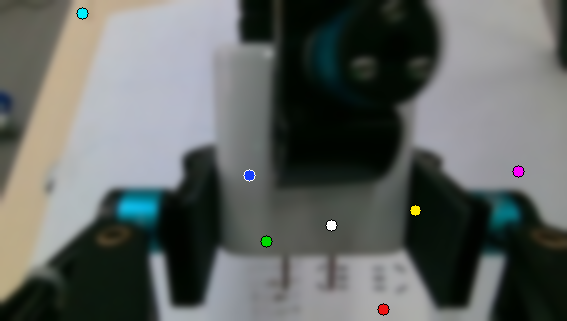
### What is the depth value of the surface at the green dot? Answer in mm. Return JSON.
{"answer_mm": 91}

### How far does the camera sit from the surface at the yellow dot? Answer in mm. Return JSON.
{"answer_mm": 91}

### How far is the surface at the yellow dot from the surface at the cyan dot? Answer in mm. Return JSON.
{"answer_mm": 589}

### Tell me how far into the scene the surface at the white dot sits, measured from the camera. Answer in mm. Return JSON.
{"answer_mm": 91}

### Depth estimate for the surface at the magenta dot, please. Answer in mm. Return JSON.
{"answer_mm": 283}

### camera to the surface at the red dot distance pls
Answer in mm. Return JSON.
{"answer_mm": 234}

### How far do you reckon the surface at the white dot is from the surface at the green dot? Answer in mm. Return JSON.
{"answer_mm": 17}

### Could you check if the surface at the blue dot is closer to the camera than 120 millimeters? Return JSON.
{"answer": true}

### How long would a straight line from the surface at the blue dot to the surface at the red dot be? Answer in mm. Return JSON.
{"answer_mm": 189}

